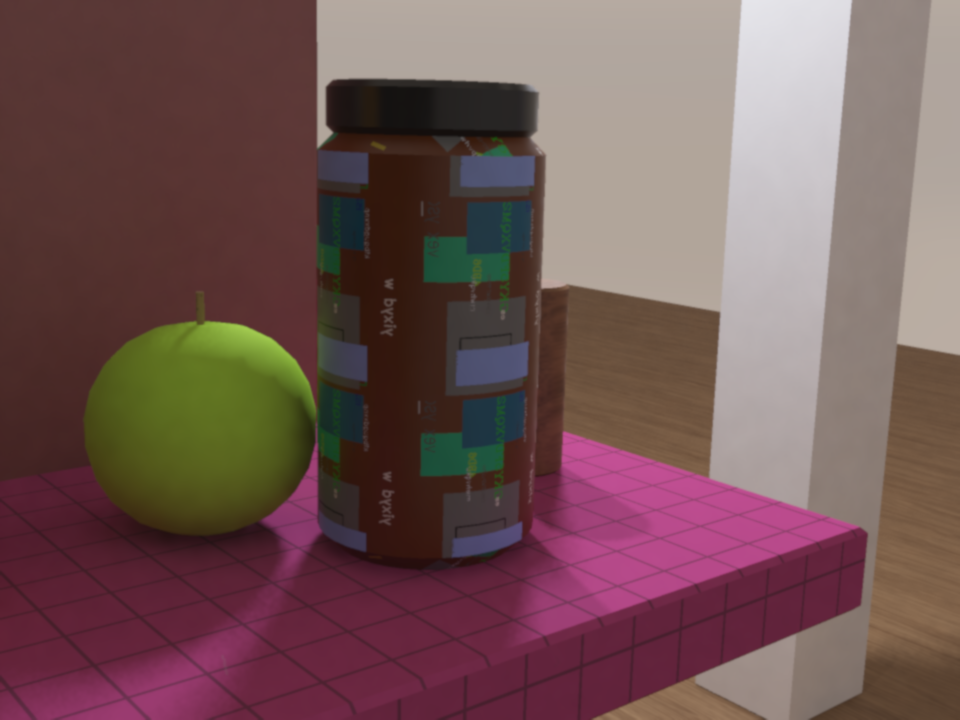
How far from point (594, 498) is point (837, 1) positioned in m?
1.398

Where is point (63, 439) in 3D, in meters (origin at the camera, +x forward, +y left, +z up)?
(0.427, 0.154, -0.029)

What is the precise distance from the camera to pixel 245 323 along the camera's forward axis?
1.544ft

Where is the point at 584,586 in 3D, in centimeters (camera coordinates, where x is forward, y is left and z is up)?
(33.4, -3.0, -6.5)

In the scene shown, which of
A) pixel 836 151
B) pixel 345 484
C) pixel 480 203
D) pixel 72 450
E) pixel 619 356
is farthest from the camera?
pixel 619 356

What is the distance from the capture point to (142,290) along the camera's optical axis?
17.25 inches

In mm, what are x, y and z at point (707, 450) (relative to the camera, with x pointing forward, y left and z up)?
(3388, -666, -265)

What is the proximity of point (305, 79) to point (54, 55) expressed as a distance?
103 mm

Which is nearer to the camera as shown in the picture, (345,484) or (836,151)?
(345,484)

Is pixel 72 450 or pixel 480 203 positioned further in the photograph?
pixel 72 450

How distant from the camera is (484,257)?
1.057 ft

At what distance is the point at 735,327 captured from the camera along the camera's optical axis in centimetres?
181.4

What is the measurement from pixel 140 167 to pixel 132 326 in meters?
0.060

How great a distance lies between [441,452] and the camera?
0.330 meters

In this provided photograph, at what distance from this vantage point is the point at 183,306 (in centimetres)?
45.1

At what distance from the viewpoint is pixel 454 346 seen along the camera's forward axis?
1.064 ft

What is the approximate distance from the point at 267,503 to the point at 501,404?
8.0cm

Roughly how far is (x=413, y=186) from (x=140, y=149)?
0.524ft

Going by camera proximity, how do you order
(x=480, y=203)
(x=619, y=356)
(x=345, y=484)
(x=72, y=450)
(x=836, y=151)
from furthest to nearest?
1. (x=619, y=356)
2. (x=836, y=151)
3. (x=72, y=450)
4. (x=345, y=484)
5. (x=480, y=203)

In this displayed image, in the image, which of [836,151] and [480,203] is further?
[836,151]

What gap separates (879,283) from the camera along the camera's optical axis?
5.785 feet

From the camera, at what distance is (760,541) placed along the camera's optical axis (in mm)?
374

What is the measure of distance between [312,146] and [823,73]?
133.0cm
